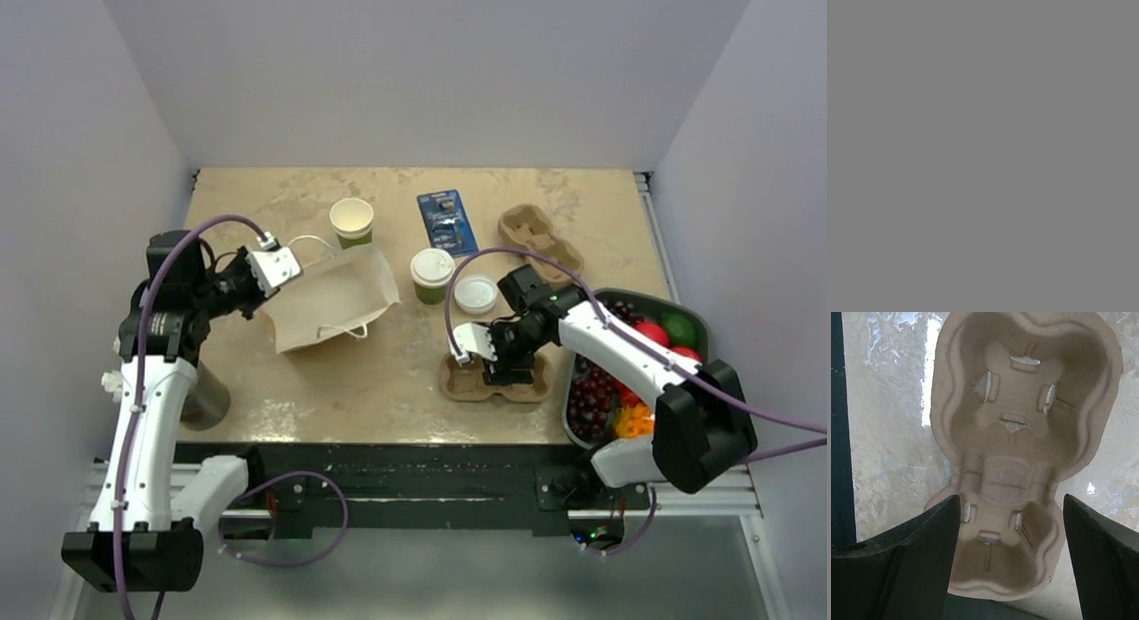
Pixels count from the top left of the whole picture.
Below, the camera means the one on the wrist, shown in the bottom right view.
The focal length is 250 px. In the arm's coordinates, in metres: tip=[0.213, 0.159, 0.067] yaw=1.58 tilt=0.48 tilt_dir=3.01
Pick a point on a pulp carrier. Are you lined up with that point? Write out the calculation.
Pulp carrier: at (1021, 396)
Spot straight below the gripper: (1006, 462)
Offset right in the picture ≈ 0.012 m
Offset up in the picture ≈ 0.052 m
Picture right, in the arm's axes = (cos(yaw), sin(yaw)) = (cos(1.58), sin(1.58)) = (-0.009, 1.000)
Picture up, in the arm's axes = (-sin(yaw), cos(yaw)) = (-1.000, -0.009)
Move = offset right * picture right + offset up * picture up = 0.012 * (-0.009, 1.000) + 0.052 * (-1.000, -0.009) = (-0.052, 0.012) m
Goal = tip + move = (0.213, 0.159) + (-0.052, 0.012) = (0.161, 0.171) m
Distance to move = sqrt((-0.052)^2 + 0.012^2) = 0.053 m
Lined up (within 0.02 m)? 0.053 >= 0.02, so no
